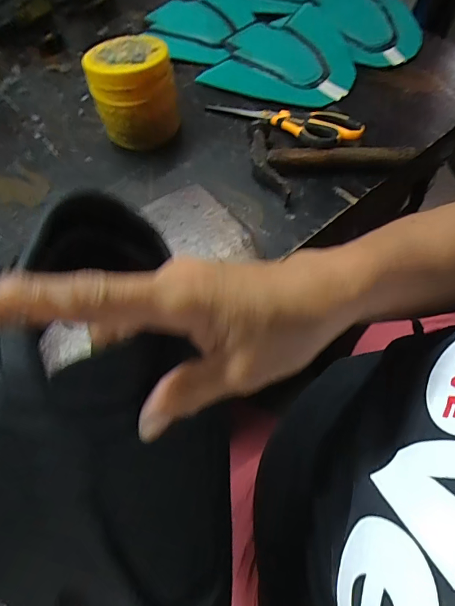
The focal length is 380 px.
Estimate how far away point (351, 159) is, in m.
0.433
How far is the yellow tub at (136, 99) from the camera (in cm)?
45.9
